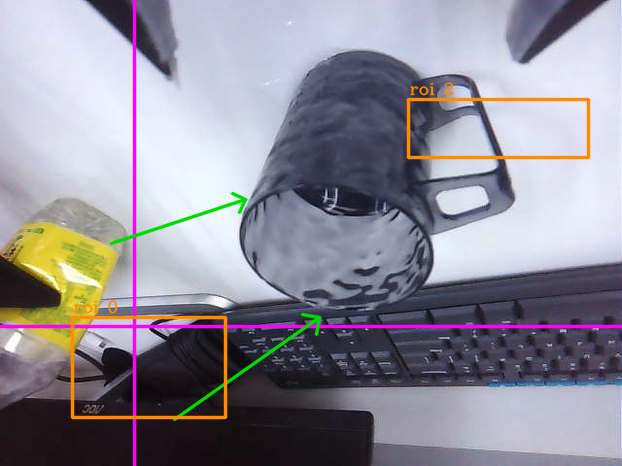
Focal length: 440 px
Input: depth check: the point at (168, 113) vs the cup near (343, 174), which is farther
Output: the point at (168, 113)
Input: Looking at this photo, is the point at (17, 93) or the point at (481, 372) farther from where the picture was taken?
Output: the point at (481, 372)
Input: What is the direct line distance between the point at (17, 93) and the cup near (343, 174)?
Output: 23.0 centimetres
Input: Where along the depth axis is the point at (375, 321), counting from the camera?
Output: 33.9 centimetres
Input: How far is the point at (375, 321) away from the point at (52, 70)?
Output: 26.9 centimetres
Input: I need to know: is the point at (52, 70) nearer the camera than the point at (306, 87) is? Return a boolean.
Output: false
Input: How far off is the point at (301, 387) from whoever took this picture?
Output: 45.4 centimetres
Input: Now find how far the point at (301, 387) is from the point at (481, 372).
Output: 17.8 centimetres
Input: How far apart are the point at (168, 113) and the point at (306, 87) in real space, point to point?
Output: 9.5 centimetres
